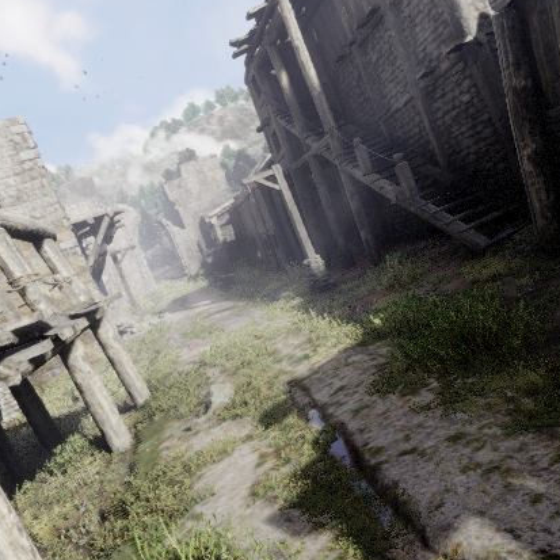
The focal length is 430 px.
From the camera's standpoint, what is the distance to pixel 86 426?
428 inches

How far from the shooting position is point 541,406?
3.65m

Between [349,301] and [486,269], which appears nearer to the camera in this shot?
[486,269]

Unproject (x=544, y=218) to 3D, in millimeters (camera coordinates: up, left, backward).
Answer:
(1189, -5101, -8373)

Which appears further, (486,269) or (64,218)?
(64,218)

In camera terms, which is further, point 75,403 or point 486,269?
point 75,403

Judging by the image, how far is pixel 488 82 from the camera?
11.2 m

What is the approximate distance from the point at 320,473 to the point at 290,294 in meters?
12.6

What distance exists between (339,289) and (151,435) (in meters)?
8.18

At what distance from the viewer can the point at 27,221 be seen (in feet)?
29.2

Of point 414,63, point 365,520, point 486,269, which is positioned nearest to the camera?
point 365,520

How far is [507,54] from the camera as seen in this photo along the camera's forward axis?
7871 mm

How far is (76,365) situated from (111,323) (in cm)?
1312

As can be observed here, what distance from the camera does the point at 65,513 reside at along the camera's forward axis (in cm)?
593

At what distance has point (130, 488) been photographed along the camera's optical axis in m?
5.93

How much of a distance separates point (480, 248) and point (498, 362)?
6.51 meters

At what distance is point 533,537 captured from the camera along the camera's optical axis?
2630 millimetres

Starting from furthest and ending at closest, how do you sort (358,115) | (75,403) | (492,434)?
(358,115) → (75,403) → (492,434)

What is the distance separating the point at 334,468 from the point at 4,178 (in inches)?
775

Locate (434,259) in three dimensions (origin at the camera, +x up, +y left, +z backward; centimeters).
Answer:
(61, -448, -1260)

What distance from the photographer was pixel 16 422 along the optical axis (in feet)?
51.3

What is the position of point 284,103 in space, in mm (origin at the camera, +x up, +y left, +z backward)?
(8253, -196, -20004)

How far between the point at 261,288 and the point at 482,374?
17029 millimetres
